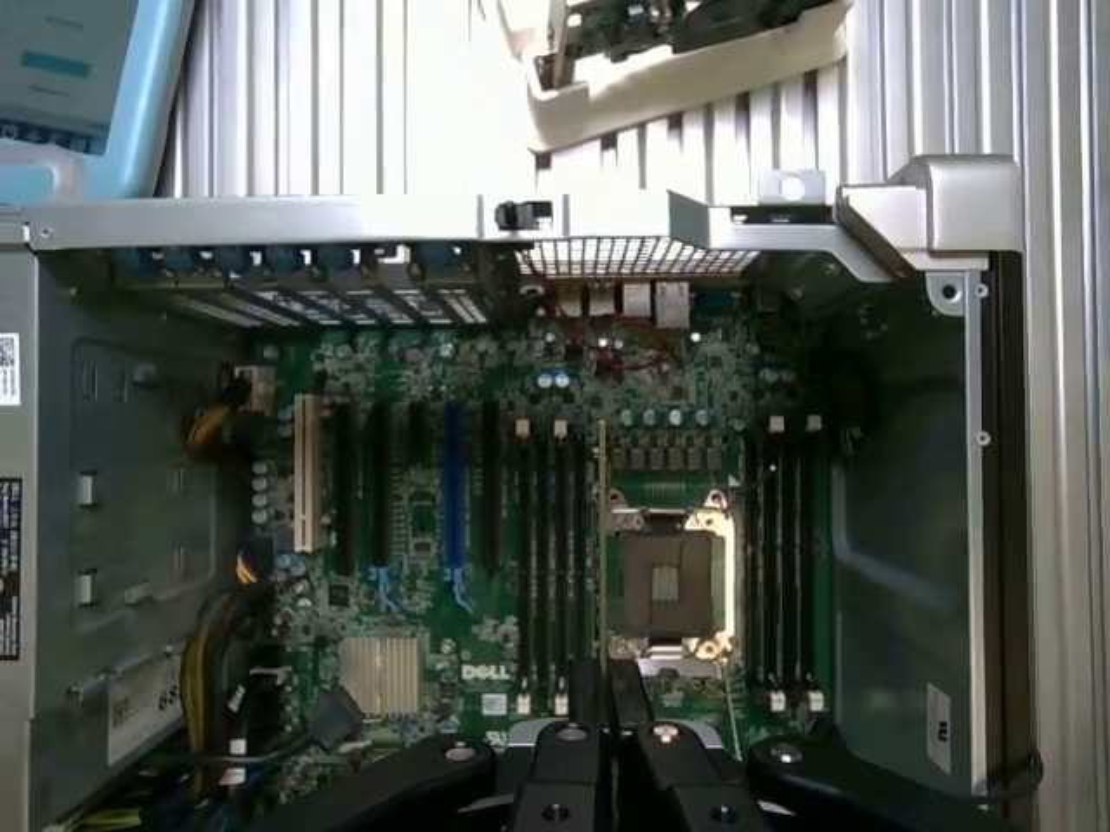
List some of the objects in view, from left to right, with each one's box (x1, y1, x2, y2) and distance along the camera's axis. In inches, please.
1. light blue plastic container: [0, 0, 194, 205], 14.9 in
2. beige plastic part: [0, 142, 87, 201], 10.7 in
3. green motherboard: [253, 289, 834, 796], 14.9 in
4. white expansion slot: [293, 395, 326, 551], 14.6 in
5. black RAM slot: [331, 402, 361, 575], 15.1 in
6. black RAM slot: [362, 402, 395, 567], 15.1 in
7. blue expansion slot: [442, 402, 473, 612], 15.0 in
8. black RAM slot: [480, 400, 503, 575], 15.0 in
9. beige plastic part: [498, 0, 853, 153], 15.3 in
10. black RAM slot: [515, 433, 534, 695], 15.0 in
11. black RAM slot: [532, 433, 553, 702], 15.0 in
12. black RAM slot: [553, 435, 578, 679], 14.9 in
13. black RAM slot: [567, 430, 593, 657], 15.0 in
14. CPU socket: [609, 491, 741, 676], 14.9 in
15. black RAM slot: [744, 433, 767, 686], 14.9 in
16. black RAM slot: [760, 437, 780, 690], 14.8 in
17. black RAM slot: [768, 433, 789, 688], 14.8 in
18. black RAM slot: [779, 433, 801, 686], 14.8 in
19. black RAM slot: [796, 432, 820, 683], 14.8 in

